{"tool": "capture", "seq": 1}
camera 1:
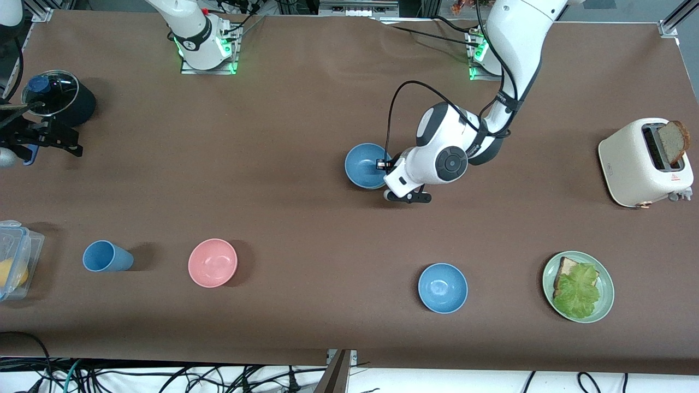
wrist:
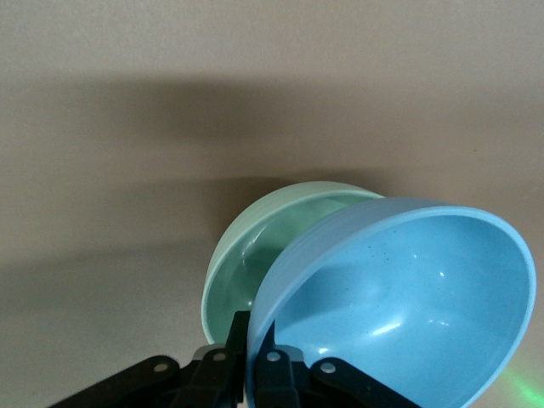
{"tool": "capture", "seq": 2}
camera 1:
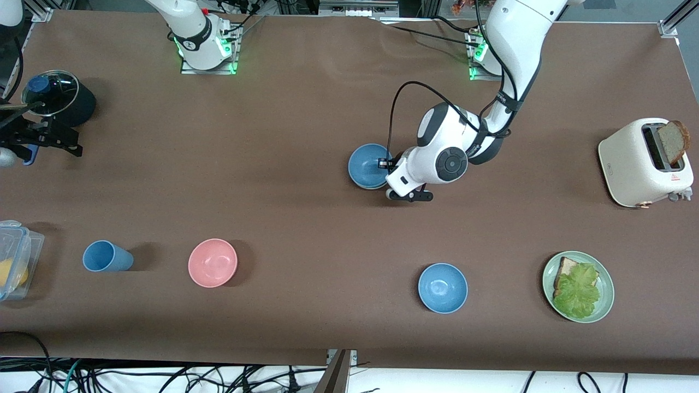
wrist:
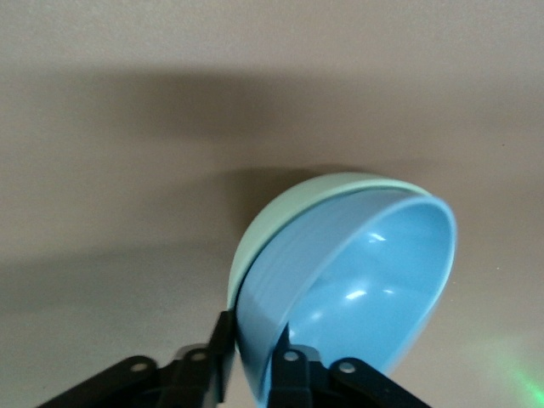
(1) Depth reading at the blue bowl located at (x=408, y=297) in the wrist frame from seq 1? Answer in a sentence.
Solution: The camera is 0.181 m from the blue bowl located at (x=408, y=297) in the wrist frame from seq 1.
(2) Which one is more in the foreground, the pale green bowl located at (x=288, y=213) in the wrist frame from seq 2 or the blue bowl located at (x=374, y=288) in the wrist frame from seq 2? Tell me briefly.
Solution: The pale green bowl, by the look of it.
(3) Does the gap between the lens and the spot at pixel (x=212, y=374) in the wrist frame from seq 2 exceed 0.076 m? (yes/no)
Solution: Yes
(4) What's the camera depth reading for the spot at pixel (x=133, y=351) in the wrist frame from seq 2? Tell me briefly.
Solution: Around 0.237 m.
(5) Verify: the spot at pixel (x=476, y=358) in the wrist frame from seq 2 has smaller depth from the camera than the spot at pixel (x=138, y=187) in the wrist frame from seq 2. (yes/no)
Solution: No
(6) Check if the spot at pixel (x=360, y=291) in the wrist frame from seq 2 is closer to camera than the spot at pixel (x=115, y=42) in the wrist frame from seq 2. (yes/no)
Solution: No
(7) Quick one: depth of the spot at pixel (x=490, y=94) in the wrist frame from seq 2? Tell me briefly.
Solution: Estimated at 0.219 m.
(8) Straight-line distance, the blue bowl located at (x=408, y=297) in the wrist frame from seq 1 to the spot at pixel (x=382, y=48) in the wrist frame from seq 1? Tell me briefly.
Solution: About 0.147 m apart.
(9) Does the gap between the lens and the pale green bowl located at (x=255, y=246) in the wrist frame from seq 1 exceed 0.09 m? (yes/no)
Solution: Yes
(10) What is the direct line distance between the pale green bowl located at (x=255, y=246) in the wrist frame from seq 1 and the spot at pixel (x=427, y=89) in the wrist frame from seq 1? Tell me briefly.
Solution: About 0.154 m.
